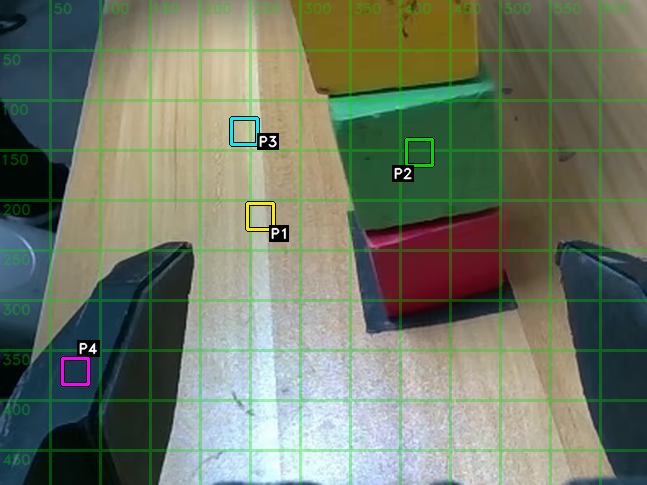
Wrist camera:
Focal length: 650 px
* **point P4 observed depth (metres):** 0.086
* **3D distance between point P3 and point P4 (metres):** 0.213
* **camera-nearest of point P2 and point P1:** point P2
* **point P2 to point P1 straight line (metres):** 0.104
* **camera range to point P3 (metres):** 0.288
